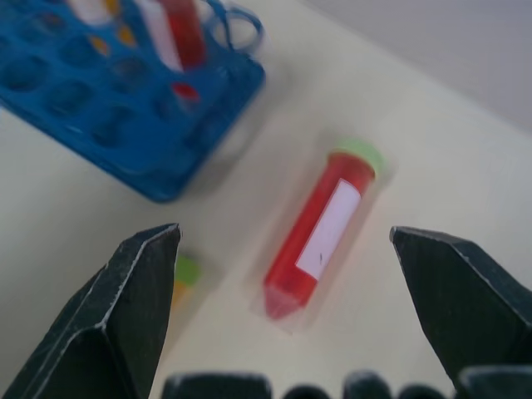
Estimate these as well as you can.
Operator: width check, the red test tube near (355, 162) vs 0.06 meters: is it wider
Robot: No.
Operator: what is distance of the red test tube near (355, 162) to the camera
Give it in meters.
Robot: Around 0.210 meters.
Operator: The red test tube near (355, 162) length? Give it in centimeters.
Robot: Around 13.1 centimeters.
